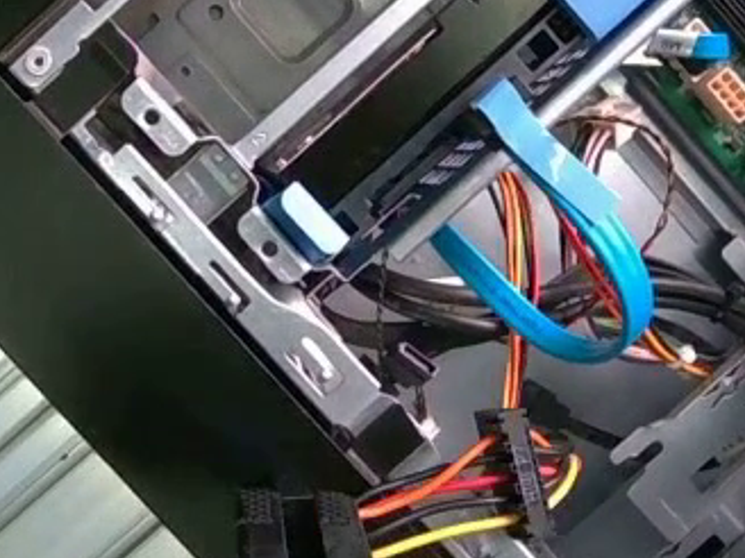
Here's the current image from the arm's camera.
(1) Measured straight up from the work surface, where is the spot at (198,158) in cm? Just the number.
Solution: 15.4
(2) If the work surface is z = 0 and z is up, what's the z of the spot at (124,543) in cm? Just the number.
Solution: 0.0
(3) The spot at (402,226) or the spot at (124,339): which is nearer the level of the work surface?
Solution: spot at (402,226)
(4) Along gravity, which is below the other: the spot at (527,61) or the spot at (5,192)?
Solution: spot at (527,61)
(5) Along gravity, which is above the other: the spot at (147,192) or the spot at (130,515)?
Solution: spot at (147,192)
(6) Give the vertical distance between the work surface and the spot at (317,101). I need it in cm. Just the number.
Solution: 15.3
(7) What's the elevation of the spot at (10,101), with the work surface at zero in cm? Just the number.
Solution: 17.2
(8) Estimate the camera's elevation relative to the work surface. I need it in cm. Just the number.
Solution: 33.9
